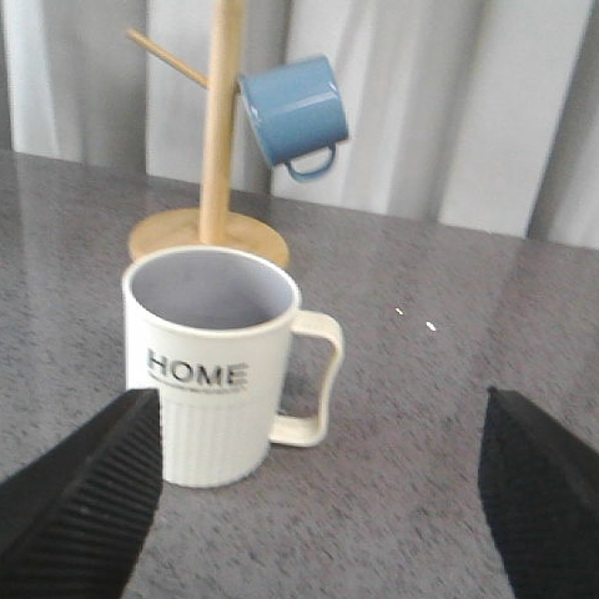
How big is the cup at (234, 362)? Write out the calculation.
Physical span: about 11.8 cm
Opposite edges: (230, 249), (239, 478)
Span in the image = sqrt((239 - 230)^2 + (478 - 249)^2) = 229 px
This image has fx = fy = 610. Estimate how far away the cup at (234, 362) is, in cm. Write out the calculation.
Distance = focal length * physical span / span in the image = 610 * 11.8 / 229 = 31.4 cm
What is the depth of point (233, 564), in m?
0.274
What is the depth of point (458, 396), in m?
0.404
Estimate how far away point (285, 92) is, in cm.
43.9
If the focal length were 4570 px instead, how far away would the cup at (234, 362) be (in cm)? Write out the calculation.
Distance = focal length * physical span / span in the image = 4570 * 11.8 / 229 = 235.5 cm
